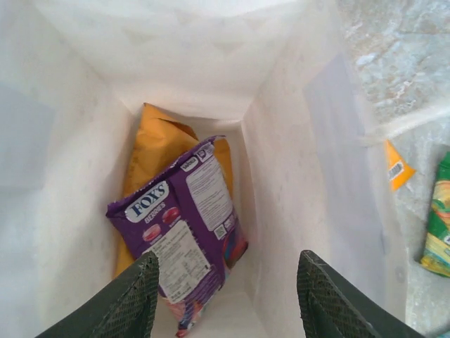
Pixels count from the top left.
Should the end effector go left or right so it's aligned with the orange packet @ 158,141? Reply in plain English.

The orange packet @ 158,141 is positioned to the gripper's left.

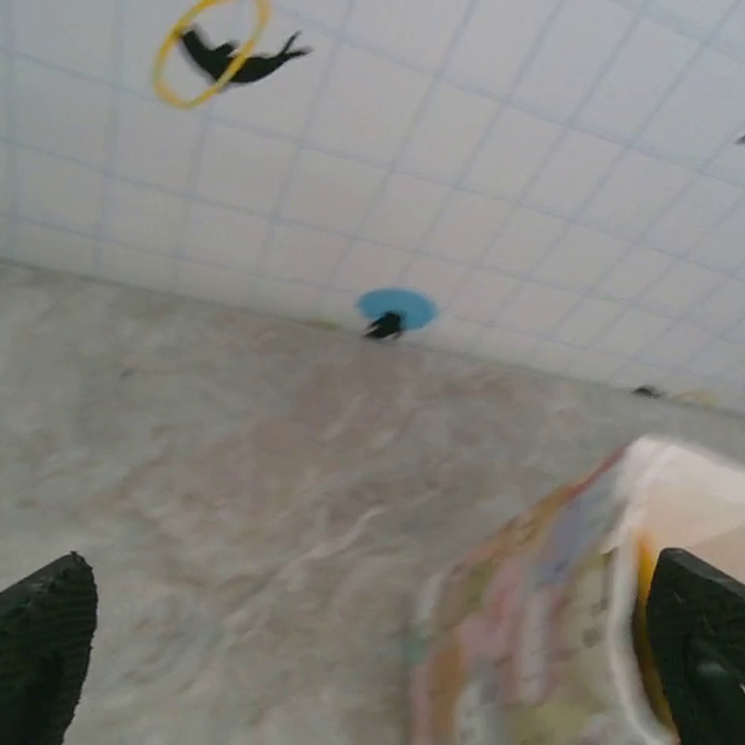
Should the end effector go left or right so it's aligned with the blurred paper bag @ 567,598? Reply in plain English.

The blurred paper bag @ 567,598 is positioned to the gripper's right.

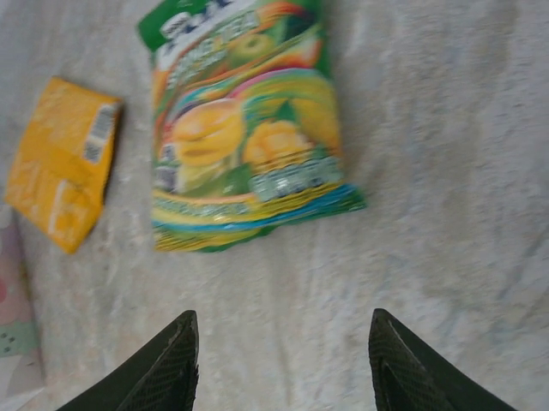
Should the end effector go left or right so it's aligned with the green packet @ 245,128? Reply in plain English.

The green packet @ 245,128 is positioned to the gripper's left.

